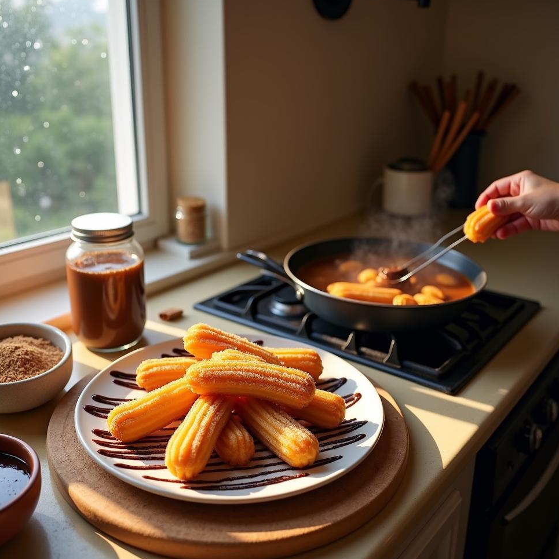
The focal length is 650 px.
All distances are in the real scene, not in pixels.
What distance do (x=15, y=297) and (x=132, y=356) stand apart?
435 millimetres

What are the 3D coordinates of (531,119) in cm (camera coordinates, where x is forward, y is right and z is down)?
(200, 77, -49)

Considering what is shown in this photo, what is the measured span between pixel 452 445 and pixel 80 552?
1.63 feet

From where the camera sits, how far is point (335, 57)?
1.71m

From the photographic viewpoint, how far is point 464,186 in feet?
6.64

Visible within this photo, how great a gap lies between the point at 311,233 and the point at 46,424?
40.9 inches

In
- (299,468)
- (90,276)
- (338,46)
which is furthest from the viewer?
(338,46)

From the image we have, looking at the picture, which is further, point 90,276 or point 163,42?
point 163,42

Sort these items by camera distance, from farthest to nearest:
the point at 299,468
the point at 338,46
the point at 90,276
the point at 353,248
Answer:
the point at 338,46 > the point at 353,248 > the point at 90,276 > the point at 299,468

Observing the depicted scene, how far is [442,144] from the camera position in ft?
6.77

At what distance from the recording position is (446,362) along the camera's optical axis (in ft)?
3.47

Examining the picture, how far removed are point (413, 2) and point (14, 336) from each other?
4.96 feet

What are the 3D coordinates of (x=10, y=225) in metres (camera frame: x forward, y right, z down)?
(1.35, -0.56, -0.11)

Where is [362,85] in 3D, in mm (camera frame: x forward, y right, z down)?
(1847, 234, -547)

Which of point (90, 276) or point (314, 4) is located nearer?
point (90, 276)

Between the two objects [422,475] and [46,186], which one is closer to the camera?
[422,475]

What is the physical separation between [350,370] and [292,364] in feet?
0.36

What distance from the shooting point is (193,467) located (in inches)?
29.5

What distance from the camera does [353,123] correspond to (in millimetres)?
1864

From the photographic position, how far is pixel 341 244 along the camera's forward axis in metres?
1.40

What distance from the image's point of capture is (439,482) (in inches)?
32.9

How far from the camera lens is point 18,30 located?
4.13 feet

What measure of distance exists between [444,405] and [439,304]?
0.54ft
